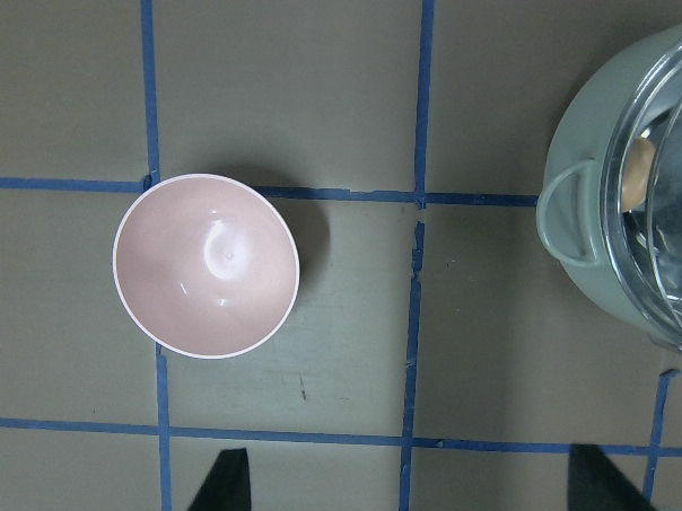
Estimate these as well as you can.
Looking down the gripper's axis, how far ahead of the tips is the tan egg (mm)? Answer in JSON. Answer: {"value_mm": 240}
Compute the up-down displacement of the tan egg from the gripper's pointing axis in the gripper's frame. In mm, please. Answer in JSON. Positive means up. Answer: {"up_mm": 110}
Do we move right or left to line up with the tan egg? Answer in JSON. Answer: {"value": "right"}
